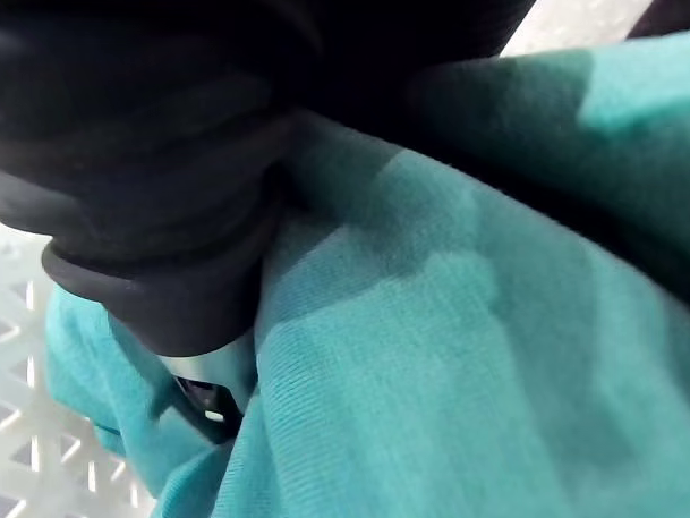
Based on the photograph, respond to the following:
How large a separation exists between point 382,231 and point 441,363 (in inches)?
0.95

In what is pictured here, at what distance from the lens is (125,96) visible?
0.040m

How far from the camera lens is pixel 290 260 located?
0.064m

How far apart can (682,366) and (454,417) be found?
3.4 centimetres

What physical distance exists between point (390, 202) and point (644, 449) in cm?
5.1

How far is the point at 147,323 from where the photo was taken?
0.203 feet

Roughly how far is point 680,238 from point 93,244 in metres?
0.096

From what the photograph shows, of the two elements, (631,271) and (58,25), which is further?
(631,271)

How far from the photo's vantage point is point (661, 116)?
52 mm

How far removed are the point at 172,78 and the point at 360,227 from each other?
36 millimetres

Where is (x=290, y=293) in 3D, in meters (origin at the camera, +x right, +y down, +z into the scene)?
(-0.010, 0.006, 0.063)

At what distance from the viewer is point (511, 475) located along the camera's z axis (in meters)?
0.048

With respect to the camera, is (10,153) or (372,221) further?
(372,221)

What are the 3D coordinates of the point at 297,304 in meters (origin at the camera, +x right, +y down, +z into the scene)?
(-0.009, 0.008, 0.062)

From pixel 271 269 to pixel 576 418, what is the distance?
2.14 inches

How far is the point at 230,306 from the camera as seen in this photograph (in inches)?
2.53

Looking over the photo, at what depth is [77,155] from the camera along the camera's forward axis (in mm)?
42

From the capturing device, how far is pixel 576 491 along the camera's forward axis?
1.82 inches

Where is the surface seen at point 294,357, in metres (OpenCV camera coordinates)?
(-0.009, 0.018, 0.060)

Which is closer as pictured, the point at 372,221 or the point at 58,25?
the point at 58,25

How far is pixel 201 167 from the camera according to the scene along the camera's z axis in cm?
4.9
